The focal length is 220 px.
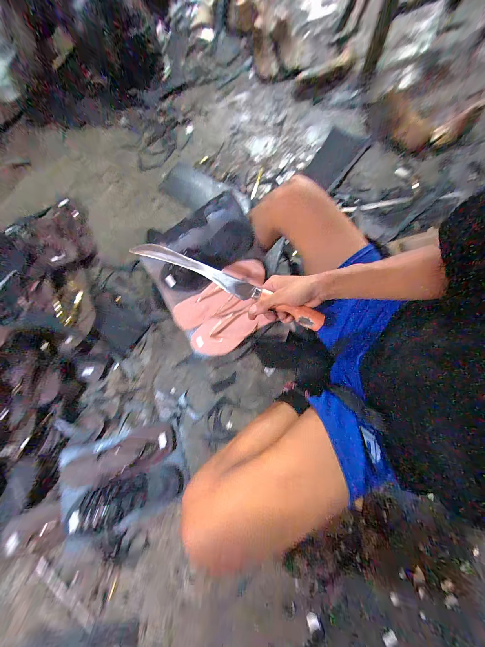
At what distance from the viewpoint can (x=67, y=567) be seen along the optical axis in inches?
18.67

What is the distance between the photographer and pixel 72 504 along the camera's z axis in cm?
46.2

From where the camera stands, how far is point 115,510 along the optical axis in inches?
17.49

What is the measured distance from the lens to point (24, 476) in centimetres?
48.2

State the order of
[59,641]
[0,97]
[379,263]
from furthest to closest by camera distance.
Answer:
1. [0,97]
2. [59,641]
3. [379,263]

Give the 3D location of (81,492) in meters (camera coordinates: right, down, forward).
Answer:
(-0.341, 0.358, 0.471)

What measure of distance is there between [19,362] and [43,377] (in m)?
0.06

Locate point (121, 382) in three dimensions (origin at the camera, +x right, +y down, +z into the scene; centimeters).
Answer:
(-32.1, 15.6, 59.0)

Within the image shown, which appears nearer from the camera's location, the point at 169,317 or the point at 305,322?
the point at 305,322

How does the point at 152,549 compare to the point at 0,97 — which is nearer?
the point at 152,549

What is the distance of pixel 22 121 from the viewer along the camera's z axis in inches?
30.09

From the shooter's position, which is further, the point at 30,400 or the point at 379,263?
the point at 30,400

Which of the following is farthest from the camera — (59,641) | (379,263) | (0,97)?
(0,97)

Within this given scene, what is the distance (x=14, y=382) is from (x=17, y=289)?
0.23 meters

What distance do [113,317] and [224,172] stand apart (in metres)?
0.59

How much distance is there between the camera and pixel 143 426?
0.53m

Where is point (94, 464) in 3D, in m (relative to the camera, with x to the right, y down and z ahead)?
(-0.328, 0.313, 0.493)

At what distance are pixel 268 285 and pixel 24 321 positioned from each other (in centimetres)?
59.4

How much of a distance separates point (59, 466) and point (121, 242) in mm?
597

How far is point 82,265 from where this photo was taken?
2.043ft

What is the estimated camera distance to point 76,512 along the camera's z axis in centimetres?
45.7

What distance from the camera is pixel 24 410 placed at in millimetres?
510

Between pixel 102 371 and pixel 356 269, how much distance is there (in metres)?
0.64
